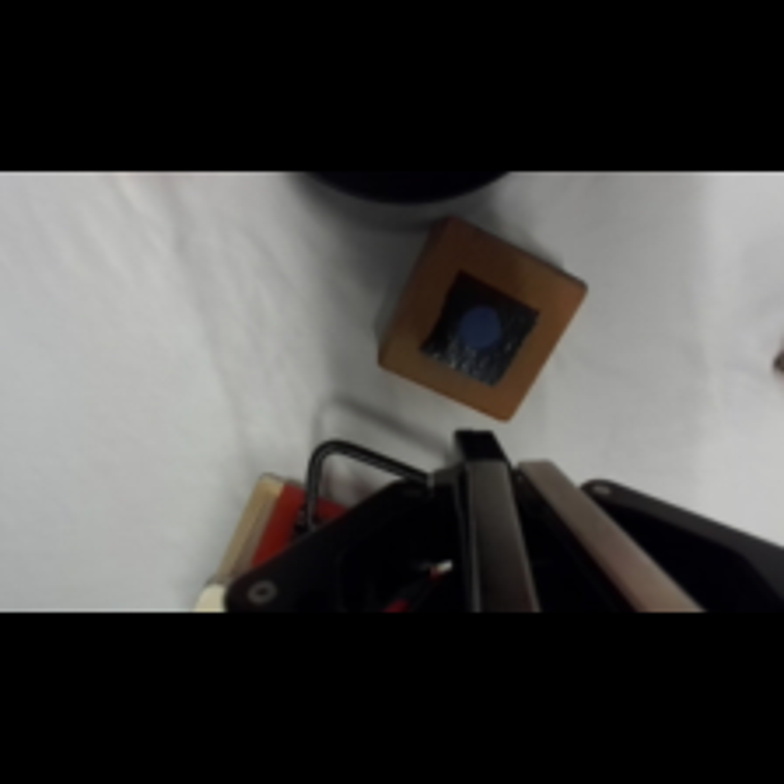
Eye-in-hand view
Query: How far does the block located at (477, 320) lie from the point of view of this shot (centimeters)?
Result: The depth is 23.5 centimeters.
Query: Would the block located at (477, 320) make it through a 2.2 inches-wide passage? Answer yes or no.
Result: No.
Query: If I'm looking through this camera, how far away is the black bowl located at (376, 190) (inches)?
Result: The black bowl located at (376, 190) sits about 7.9 inches away.
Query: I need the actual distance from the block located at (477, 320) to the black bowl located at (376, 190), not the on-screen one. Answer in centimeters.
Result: My estimate is 8.5 centimeters.
